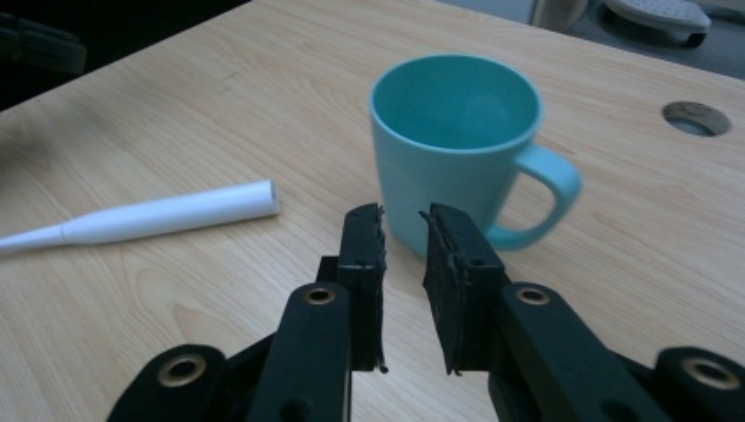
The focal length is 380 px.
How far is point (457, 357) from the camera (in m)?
0.079
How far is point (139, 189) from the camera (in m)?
0.311
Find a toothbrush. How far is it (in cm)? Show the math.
Pixel: (166, 215)
Edges: (135, 205), (141, 236)
Apparent span = sqrt((141 - 135)**2 + (236 - 205)**2) = 32 px
True span ~ 2.2 cm
Distance from the camera = focal length * true span / apparent span = 380 * 2.2 / 32 = 26.1 cm
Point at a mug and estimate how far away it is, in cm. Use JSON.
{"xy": [452, 139], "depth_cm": 25.2}
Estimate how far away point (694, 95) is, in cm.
34.4
